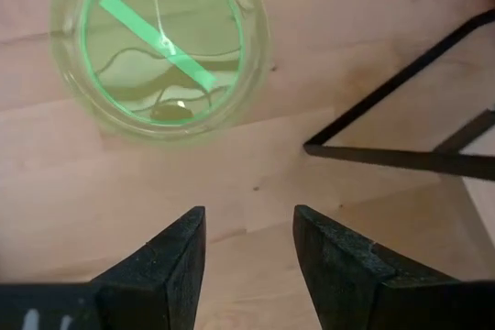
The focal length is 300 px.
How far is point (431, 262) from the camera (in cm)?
30.8
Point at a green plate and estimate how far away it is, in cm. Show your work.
Position in the image: (159, 63)
Opposite edges: (60, 70), (265, 70)
Span in pixels = 265 - 60 = 205 px
True span ~ 15.7 cm
Depth = focal length * true span / span in pixels = 300 * 15.7 / 205 = 23.0 cm
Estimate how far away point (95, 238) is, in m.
0.24
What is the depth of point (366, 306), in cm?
6.2
